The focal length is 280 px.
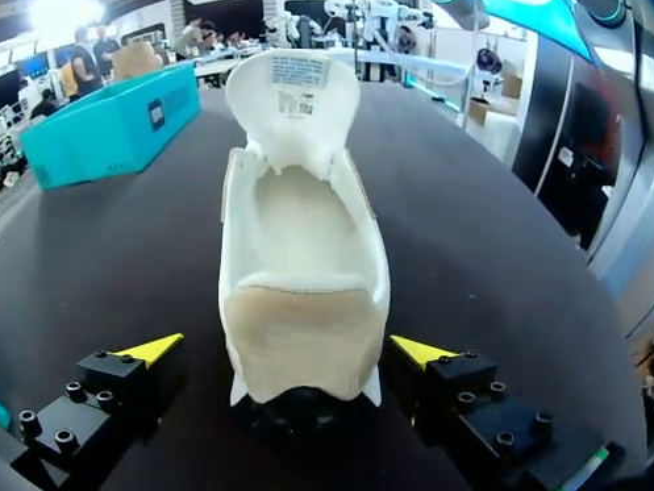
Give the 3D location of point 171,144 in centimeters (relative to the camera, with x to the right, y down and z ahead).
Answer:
(-29.8, -19.8, 45.5)

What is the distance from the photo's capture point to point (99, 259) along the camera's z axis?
231 mm

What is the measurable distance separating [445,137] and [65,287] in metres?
0.658

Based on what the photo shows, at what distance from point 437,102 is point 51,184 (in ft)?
14.992

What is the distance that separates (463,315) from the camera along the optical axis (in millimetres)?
209

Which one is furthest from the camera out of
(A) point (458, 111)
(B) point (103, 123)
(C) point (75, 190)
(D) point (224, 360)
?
(A) point (458, 111)

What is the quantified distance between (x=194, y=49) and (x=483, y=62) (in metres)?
3.799

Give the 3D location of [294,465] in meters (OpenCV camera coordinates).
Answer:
(-0.014, 0.131, 0.127)

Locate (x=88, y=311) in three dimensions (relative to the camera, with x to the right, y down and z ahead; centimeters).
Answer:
(-21.8, 6.6, 18.4)

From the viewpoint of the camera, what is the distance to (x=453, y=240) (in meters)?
0.276

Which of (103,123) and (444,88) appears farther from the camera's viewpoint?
(444,88)

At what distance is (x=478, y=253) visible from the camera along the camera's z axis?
263 mm

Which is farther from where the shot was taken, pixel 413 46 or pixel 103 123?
pixel 413 46

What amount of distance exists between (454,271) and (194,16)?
6335 mm

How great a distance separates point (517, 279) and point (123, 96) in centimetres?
56.5

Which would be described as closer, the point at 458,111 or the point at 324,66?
the point at 324,66

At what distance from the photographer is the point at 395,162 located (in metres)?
0.398

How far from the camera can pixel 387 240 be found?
0.272 meters

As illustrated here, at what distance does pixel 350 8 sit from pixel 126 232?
260.3 centimetres

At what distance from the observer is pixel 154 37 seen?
3.188 meters

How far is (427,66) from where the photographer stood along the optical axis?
187.8 cm

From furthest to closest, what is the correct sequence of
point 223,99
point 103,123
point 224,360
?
point 223,99 > point 103,123 > point 224,360

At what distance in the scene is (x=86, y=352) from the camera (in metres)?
0.155
